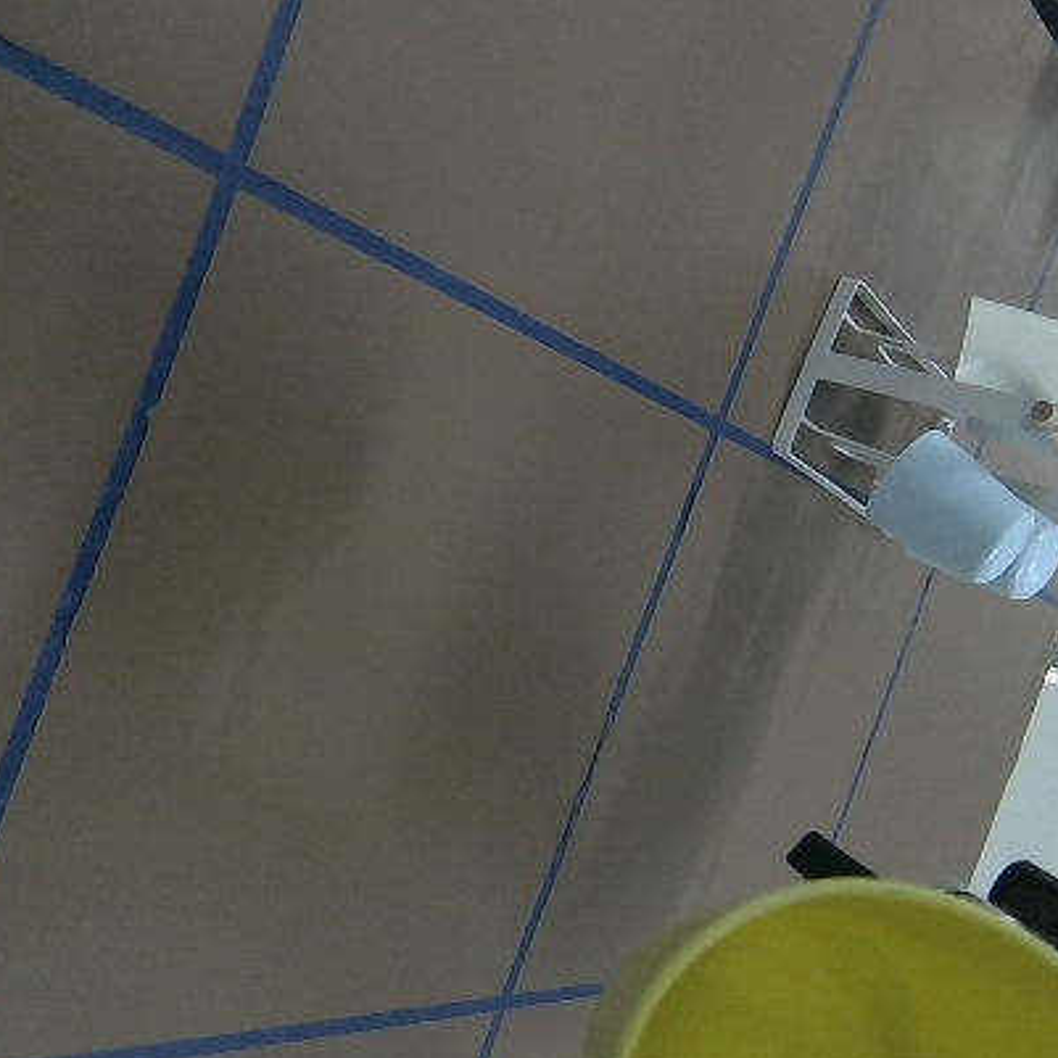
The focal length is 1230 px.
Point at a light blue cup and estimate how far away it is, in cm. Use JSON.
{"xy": [940, 502], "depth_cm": 77.0}
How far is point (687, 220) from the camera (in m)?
0.709
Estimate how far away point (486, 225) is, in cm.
60.0
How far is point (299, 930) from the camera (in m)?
0.638
